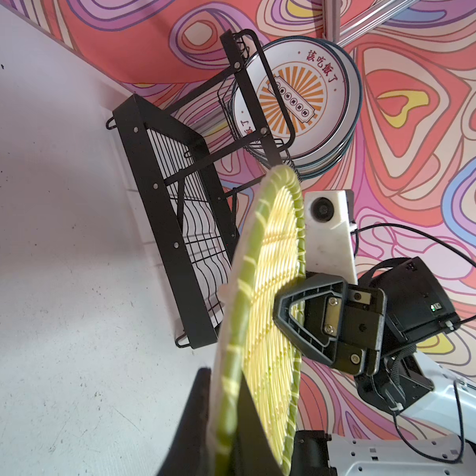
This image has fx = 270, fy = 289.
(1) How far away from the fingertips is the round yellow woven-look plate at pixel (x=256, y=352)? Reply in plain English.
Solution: Straight-line range from the fingertips to the round yellow woven-look plate: 5.4 cm.
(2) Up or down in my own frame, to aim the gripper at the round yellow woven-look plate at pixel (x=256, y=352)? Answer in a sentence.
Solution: For pointing at the round yellow woven-look plate at pixel (x=256, y=352), the required vertical shift in gripper coordinates is down.
